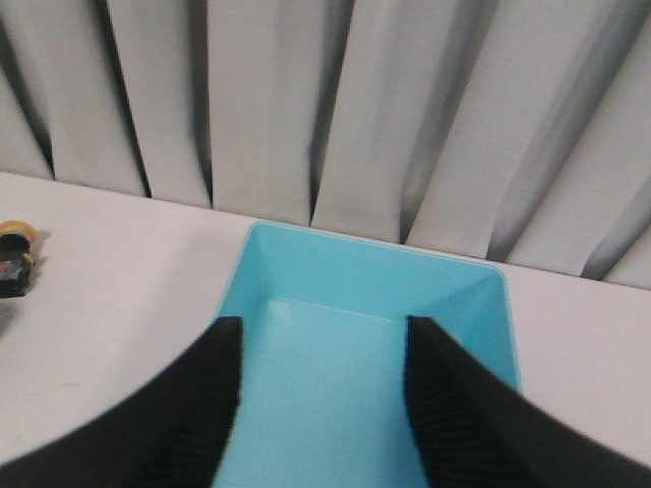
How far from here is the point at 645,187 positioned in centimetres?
51.0

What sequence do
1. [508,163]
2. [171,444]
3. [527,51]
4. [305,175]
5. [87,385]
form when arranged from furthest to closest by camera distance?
[305,175], [508,163], [87,385], [527,51], [171,444]

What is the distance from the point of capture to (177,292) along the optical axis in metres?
0.534

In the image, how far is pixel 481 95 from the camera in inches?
17.80

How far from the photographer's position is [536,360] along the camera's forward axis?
51.8cm

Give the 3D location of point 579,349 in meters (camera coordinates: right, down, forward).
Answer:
(0.272, 0.124, 0.535)

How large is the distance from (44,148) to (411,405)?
63.5 cm

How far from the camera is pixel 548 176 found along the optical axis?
1.751 feet

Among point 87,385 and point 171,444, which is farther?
point 87,385

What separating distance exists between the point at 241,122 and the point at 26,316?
28.3cm

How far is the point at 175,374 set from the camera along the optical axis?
85 millimetres

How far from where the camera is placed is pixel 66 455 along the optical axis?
0.202ft

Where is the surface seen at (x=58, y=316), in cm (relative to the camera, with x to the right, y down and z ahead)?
(-25.9, 8.3, 49.6)

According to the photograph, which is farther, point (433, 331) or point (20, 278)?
point (20, 278)

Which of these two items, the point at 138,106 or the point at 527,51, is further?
the point at 138,106

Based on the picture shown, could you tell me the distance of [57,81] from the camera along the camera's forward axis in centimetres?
51.1

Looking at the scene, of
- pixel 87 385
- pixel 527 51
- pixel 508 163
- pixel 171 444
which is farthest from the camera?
pixel 508 163

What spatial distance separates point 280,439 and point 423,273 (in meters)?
0.197

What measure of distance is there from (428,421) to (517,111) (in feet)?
1.339

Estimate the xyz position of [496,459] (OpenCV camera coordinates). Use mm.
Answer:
(25, 32, 71)

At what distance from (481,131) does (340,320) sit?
0.768 feet

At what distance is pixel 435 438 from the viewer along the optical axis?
101 millimetres

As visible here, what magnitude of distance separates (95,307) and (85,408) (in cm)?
10.9
